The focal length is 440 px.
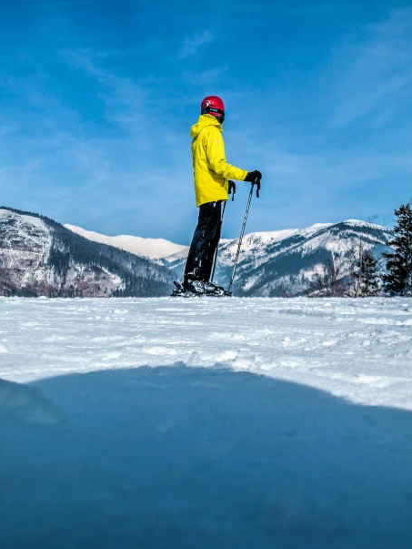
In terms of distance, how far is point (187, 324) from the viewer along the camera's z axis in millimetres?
3534

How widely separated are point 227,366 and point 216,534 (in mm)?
1243

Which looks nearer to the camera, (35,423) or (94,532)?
(94,532)

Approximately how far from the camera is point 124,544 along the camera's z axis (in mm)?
800

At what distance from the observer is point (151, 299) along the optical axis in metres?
6.75

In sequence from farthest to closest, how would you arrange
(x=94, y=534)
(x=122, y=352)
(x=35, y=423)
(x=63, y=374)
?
(x=122, y=352)
(x=63, y=374)
(x=35, y=423)
(x=94, y=534)

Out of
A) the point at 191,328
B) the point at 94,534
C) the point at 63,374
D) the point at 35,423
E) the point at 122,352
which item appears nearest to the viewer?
the point at 94,534

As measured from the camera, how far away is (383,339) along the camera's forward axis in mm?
2696

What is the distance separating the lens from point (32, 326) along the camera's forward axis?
129 inches

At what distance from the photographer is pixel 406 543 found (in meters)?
0.81

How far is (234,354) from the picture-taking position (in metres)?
2.28

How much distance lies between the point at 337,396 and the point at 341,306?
145 inches

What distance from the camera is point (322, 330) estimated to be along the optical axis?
3.10 m

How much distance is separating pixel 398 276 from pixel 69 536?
30.4 metres

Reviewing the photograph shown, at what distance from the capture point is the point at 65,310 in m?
4.93

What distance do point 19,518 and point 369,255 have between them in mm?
31004

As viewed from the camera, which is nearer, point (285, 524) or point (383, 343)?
point (285, 524)

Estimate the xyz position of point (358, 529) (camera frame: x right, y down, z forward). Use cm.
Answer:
(30, 50, 85)

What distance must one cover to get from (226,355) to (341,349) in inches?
25.9

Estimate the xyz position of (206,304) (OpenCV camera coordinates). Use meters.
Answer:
(0.01, 0.38, 5.55)

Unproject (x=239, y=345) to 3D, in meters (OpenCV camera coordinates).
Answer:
(0.20, 0.42, 2.56)

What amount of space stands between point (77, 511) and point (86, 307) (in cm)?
460

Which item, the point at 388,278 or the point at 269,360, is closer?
the point at 269,360
